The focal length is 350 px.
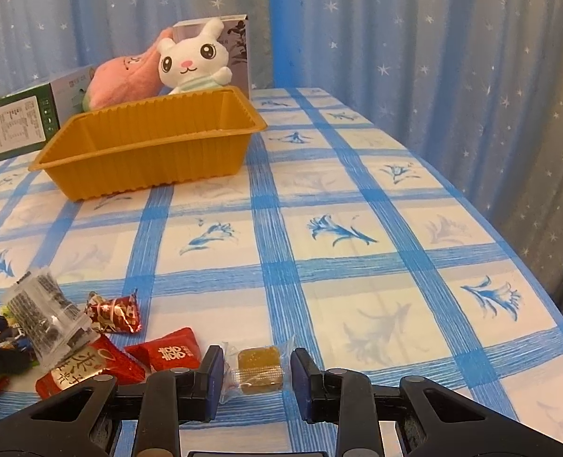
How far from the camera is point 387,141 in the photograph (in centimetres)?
51.5

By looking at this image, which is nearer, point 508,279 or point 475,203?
point 508,279

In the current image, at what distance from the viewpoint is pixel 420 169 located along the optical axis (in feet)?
1.468

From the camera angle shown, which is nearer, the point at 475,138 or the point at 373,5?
the point at 373,5

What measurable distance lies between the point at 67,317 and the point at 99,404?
0.162 meters

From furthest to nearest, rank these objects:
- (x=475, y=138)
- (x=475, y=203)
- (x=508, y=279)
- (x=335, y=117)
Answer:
(x=475, y=203)
(x=475, y=138)
(x=335, y=117)
(x=508, y=279)

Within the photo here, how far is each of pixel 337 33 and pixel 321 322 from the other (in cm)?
76.0

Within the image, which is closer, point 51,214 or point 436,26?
point 51,214

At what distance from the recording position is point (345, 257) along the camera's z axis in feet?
0.972

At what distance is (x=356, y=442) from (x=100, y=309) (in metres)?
0.219

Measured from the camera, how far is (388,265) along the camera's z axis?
0.945 ft

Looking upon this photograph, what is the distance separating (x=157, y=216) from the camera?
0.349 meters

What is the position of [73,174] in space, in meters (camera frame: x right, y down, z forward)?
(-0.231, -0.068, 0.343)

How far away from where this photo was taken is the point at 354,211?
14.03 inches

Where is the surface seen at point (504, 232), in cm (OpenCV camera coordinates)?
(77.4, -0.8, 104.2)

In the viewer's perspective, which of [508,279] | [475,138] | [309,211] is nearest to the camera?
[508,279]

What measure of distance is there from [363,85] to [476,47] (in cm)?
33.4

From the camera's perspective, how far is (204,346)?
0.220 m

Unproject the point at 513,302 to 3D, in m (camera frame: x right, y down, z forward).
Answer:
(0.199, 0.056, 0.247)

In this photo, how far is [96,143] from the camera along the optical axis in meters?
0.492

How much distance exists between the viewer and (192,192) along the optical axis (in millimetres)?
391

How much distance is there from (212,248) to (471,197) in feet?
3.047

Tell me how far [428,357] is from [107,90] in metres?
0.644
